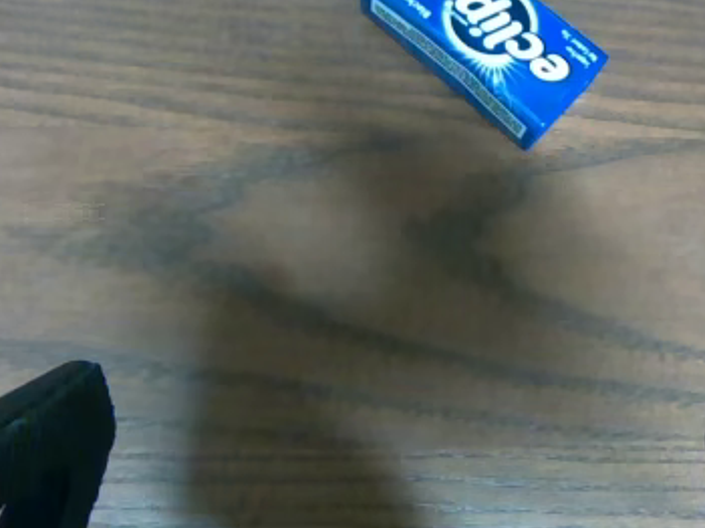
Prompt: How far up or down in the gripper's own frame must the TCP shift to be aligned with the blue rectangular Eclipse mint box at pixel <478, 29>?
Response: It's 2.0 cm up in the gripper's frame.

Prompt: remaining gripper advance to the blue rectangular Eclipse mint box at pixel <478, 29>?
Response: I'd say 13.7 cm.

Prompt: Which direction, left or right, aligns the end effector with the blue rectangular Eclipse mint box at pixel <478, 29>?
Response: Right, that's it.

